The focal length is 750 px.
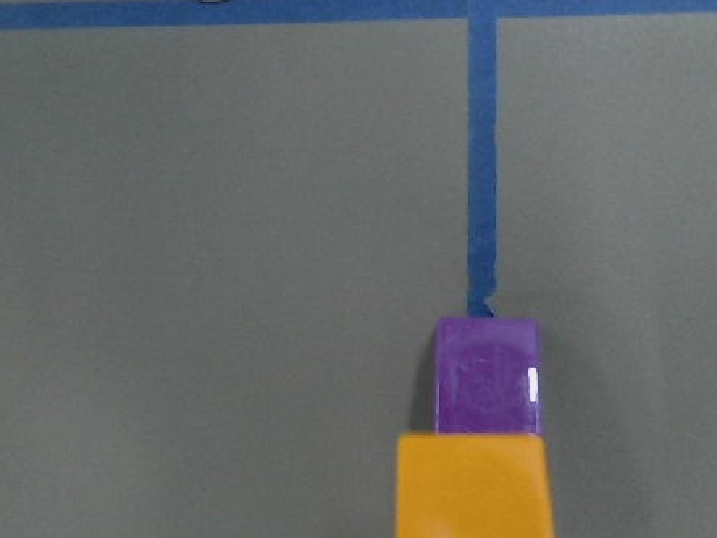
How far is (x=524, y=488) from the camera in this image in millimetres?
153

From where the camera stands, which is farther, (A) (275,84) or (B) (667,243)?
(A) (275,84)

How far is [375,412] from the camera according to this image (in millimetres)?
249

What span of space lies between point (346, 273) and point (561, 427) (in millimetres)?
88

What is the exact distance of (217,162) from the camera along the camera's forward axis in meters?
0.265

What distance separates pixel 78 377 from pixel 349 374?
9.4 cm

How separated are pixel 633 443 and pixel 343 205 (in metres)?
0.125

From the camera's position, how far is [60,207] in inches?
10.68

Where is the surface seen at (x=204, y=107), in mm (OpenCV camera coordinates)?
(-54, -57, 267)

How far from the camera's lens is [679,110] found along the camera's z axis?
245 mm

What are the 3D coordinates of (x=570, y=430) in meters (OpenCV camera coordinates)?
(0.069, 0.053, 0.240)

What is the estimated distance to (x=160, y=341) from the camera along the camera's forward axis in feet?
0.859

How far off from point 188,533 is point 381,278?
4.20 inches

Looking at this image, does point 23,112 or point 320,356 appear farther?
point 23,112

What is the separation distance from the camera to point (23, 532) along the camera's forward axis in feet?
0.860

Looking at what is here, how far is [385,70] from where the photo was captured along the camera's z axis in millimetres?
260

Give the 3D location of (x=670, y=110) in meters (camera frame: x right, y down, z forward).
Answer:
(0.105, -0.053, 0.245)

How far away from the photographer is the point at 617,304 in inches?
9.52

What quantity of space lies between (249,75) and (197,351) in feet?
0.321

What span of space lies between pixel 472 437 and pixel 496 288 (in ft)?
0.310

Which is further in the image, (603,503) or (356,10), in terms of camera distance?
(356,10)
